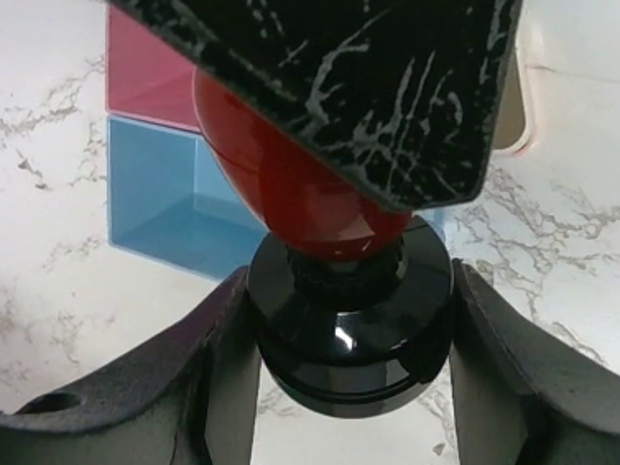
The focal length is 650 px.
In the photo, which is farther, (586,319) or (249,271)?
(586,319)

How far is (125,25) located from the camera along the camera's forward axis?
0.340 metres

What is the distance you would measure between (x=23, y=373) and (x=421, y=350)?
1.682 feet

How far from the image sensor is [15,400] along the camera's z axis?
22.29 inches

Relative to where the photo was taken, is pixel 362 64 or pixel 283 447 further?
pixel 283 447

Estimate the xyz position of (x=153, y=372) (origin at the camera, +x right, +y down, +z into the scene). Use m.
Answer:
(-0.021, 0.019, 0.090)

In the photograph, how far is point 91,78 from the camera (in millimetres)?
444

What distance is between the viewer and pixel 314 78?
2.38 inches

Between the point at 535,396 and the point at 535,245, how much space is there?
0.848ft

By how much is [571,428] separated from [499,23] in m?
0.039

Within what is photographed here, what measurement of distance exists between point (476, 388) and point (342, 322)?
0.084 feet

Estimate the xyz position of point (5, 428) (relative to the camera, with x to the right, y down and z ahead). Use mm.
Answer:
(-20, 13, 45)

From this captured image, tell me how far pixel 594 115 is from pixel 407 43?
264 millimetres

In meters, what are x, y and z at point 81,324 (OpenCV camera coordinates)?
(-0.170, 0.068, 0.503)

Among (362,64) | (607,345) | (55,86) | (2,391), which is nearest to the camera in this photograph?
(362,64)

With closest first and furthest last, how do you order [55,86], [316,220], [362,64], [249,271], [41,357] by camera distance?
[362,64] < [316,220] < [249,271] < [55,86] < [41,357]

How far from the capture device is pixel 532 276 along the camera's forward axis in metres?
0.322

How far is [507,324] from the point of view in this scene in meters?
0.103

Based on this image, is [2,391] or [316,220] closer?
[316,220]

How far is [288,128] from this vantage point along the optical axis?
2.52 inches

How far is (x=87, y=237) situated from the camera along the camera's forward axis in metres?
0.479

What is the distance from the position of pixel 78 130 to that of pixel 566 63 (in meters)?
0.329

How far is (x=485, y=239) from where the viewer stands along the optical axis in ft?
1.084
